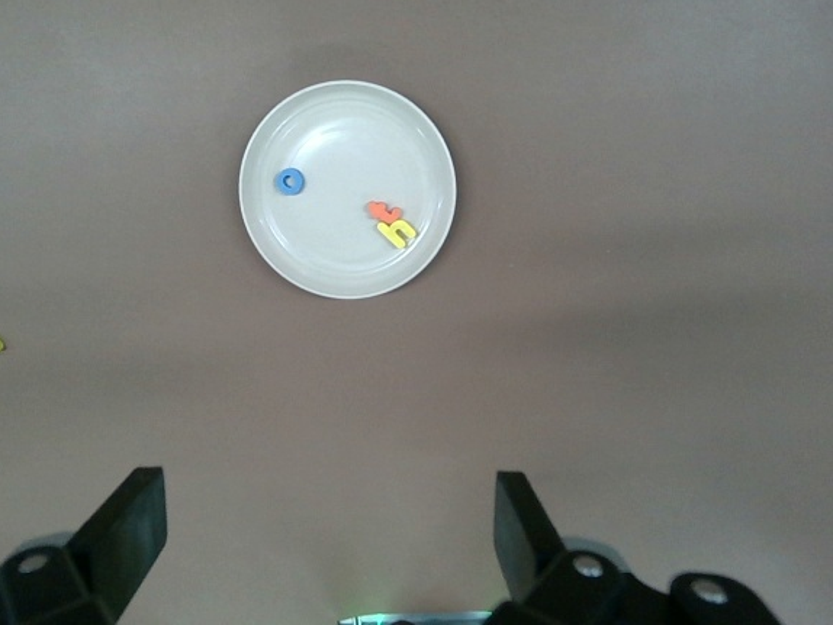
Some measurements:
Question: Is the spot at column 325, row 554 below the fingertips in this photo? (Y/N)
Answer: Y.

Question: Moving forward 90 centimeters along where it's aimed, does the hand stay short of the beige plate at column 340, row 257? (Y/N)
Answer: N.

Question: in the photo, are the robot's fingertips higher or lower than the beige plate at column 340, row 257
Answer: Lower.

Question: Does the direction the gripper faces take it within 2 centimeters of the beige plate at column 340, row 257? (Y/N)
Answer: N.

